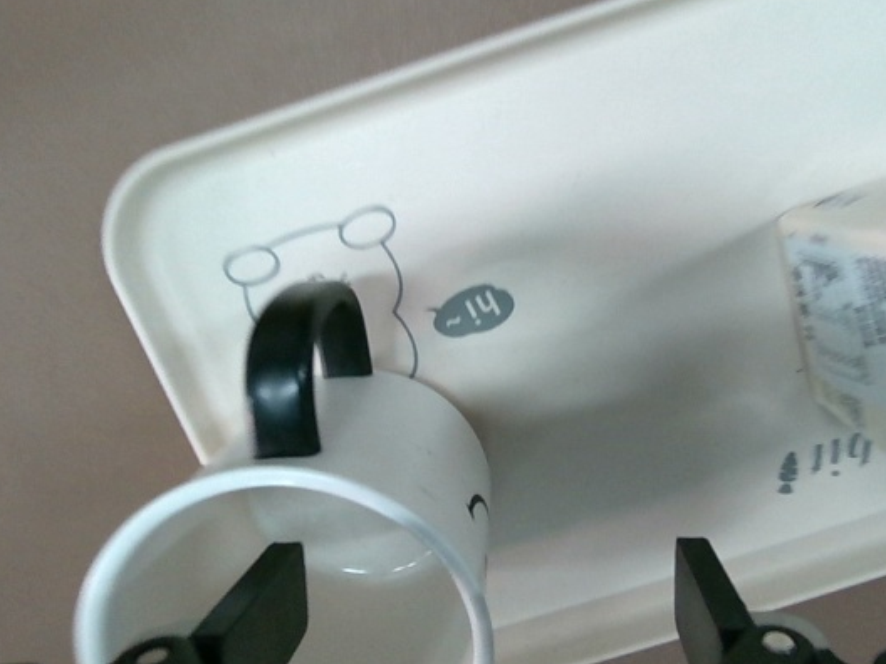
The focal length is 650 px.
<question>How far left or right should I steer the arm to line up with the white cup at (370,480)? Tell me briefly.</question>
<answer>Close to 27 mm left.</answer>
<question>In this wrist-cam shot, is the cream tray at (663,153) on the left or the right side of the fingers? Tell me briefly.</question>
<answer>Right.</answer>
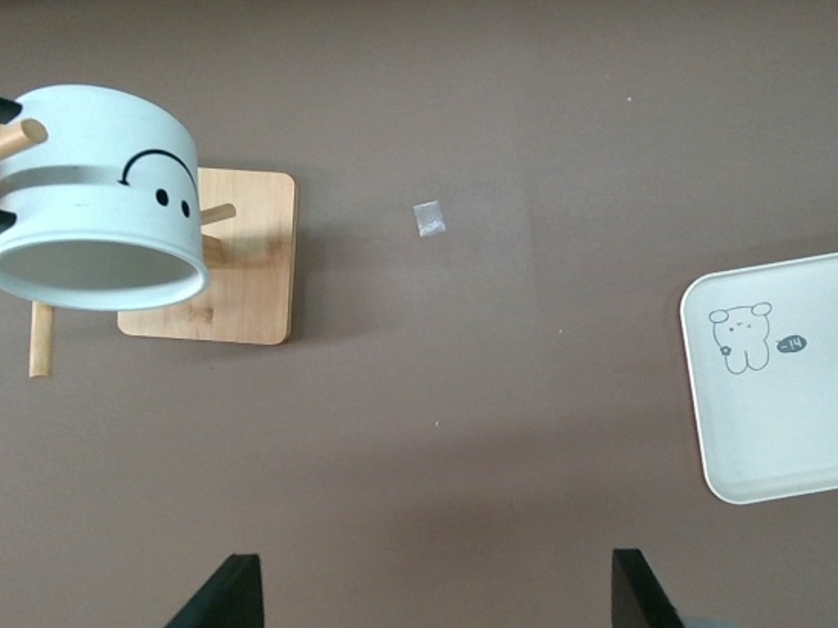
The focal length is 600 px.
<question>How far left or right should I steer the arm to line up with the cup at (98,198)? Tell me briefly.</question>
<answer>Close to 160 mm left.</answer>
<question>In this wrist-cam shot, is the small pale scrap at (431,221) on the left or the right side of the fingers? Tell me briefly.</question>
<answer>Left.</answer>
